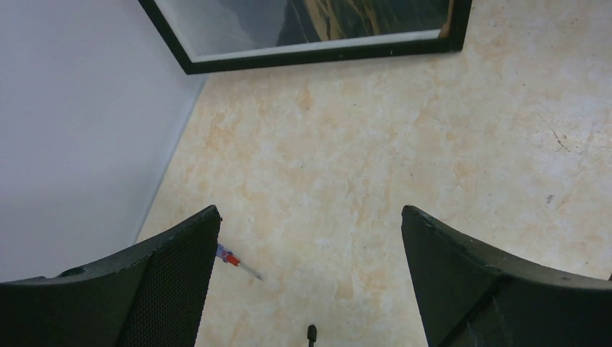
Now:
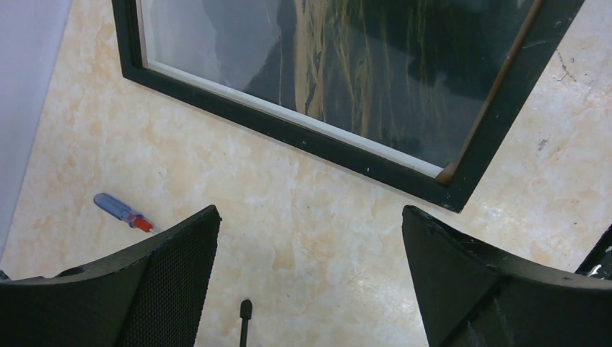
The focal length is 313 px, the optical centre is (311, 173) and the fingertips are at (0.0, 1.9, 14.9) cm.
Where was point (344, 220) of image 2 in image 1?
[394, 258]
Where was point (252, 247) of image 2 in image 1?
[319, 280]
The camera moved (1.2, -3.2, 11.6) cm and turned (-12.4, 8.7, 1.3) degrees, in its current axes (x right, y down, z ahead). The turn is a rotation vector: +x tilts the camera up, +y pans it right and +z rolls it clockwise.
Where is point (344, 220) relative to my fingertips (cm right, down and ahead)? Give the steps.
Same point in image 1: (394, 258)
Lens distortion: small
Without the rotation = (394, 258) rotated by (12.4, -8.7, -1.3) degrees = (344, 186)
Parallax in y = 186 − 220 = -34 px
Pixels from centre = 186 − 173 = 13 px
Depth = (focal length × move down − pixels from centre × move ahead) / parallax = (313 × (-3.2) − 13 × 11.6) / (-34) = (-1001.6 − 150.8) / (-34) = -1152.4 / (-34) = 33.9 cm
Right of the camera = (x − centre x) × depth / focal length = (344 − 311) × 33.9 / 313 = 3.6 cm
Down from the camera = (y − centre y) × depth / focal length = (220 − 173) × 33.9 / 313 = 5.1 cm
Offset = (right, down, depth) − fingertips = (3.6, 5.1, 33.9) − (0.0, 1.9, 14.9) = (3.6, 3.2, 19.0) cm
Between the fingers? no
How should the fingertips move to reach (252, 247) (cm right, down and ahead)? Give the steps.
Same point in image 1: (319, 280)
Lens distortion: small
Without the rotation = (319, 280) rotated by (12.4, -8.7, -1.3) degrees = (273, 209)
Parallax in y = 209 − 247 = -38 px
Pixels from centre = 209 − 173 = 36 px
Depth = (focal length × move down − pixels from centre × move ahead) / parallax = (313 × (-3.2) − 36 × 11.6) / (-38) = (-1001.6 − 417.6) / (-38) = -1419.2 / (-38) = 37.3 cm
Right of the camera = (x − centre x) × depth / focal length = (252 − 311) × 37.3 / 313 = -7.0 cm
Down from the camera = (y − centre y) × depth / focal length = (247 − 173) × 37.3 / 313 = 8.8 cm
Offset = (right, down, depth) − fingertips = (-7.0, 8.8, 37.3) − (0.0, 1.9, 14.9) = (-7.0, 6.9, 22.4) cm
Between the fingers? no
